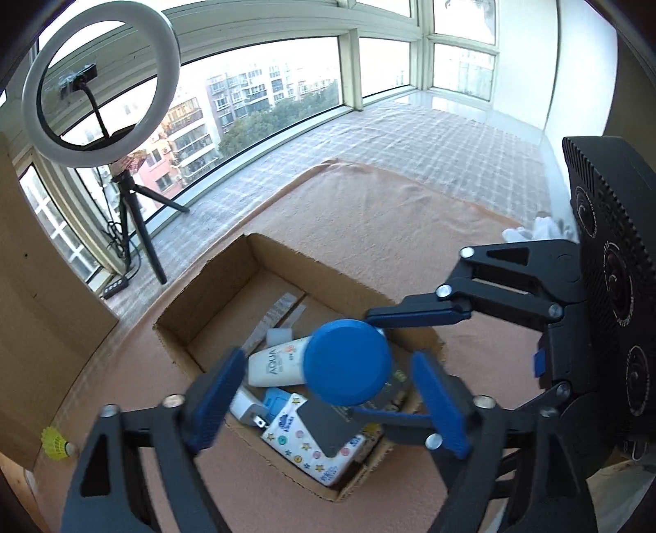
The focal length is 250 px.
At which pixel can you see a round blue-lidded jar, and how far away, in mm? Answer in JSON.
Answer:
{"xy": [348, 363], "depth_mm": 116}

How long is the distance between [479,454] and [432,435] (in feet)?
0.146

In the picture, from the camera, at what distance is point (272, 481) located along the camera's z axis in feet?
0.600

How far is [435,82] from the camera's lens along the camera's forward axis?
1.070 m

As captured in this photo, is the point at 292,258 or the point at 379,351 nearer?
the point at 379,351

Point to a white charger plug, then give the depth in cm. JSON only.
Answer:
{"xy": [245, 410], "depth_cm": 19.1}

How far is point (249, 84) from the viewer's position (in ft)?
1.566

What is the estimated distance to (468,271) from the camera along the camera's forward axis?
121 mm

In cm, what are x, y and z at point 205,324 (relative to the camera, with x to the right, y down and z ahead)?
(-15.9, 5.7, 29.1)

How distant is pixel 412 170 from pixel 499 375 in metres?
0.426

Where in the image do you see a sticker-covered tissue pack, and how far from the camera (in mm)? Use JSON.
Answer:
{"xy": [311, 455], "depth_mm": 165}

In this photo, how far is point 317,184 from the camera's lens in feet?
1.509

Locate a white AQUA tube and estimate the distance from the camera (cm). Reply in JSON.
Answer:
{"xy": [278, 365], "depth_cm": 23.1}

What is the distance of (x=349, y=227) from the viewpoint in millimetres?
379

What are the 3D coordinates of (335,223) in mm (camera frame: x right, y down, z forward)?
(9, -88, 388)

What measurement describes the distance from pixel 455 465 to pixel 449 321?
0.069 meters

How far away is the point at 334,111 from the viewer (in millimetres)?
742

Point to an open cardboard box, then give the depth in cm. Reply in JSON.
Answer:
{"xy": [212, 287], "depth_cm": 28.5}

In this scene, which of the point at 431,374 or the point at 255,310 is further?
the point at 255,310

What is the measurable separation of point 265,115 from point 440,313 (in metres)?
0.694

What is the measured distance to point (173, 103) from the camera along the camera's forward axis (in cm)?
36.3

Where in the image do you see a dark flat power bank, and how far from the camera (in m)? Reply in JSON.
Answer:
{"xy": [328, 427], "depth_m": 0.178}

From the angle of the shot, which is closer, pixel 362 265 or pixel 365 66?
pixel 362 265
